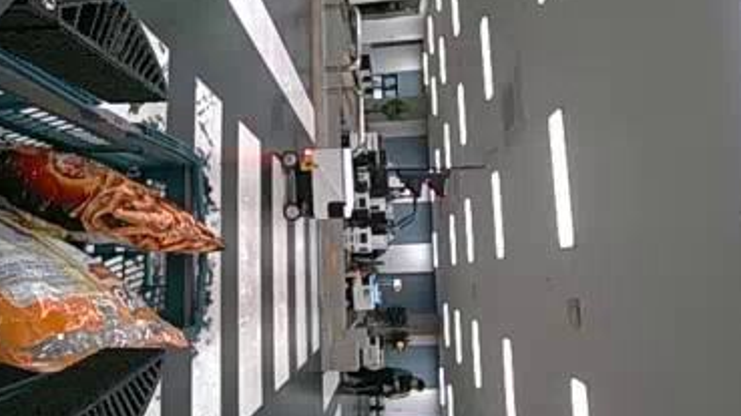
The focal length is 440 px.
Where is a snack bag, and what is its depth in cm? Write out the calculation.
Position in the image: (77, 201)
Endpoints: (85, 242), (101, 166)
Size in the image = √((101 − 85)² + (242 − 166)²) = 78 px
Real size ≈ 6.0 cm
Distance = focal length × real size / size in the image = 440 × 6.0 / 78 = 33.8 cm
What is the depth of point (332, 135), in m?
7.48
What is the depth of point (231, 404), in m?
2.95
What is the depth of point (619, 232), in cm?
303.0
